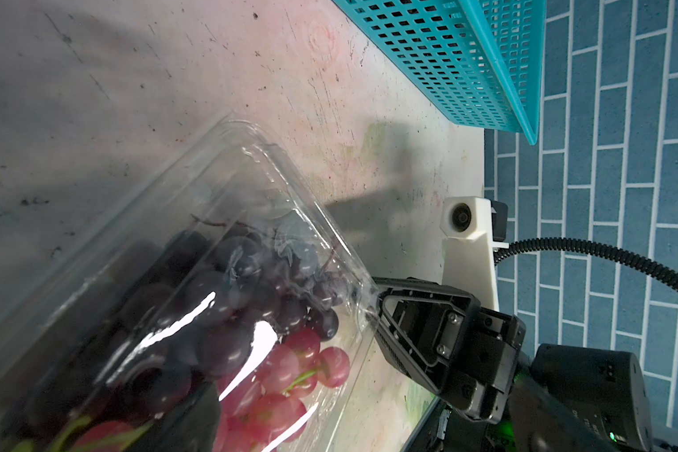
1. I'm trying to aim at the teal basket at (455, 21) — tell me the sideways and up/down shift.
Right: 6.2 cm and up: 10.7 cm.
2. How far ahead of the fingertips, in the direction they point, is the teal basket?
17.7 cm.
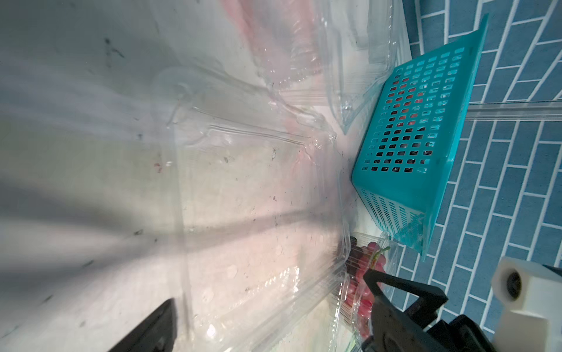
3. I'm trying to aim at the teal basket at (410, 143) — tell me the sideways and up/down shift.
Right: 16.7 cm and up: 2.5 cm.
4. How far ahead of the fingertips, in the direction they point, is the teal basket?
17.5 cm.
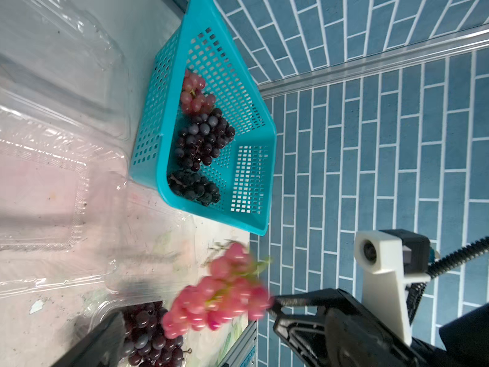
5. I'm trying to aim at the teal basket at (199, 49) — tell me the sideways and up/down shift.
Left: 4.0 cm and up: 13.5 cm.
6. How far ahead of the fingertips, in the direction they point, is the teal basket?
32.1 cm.
